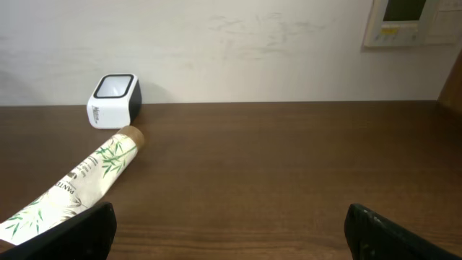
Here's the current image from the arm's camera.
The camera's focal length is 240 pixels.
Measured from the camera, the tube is thirty centimetres away.
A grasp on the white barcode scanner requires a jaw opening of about twelve centimetres.
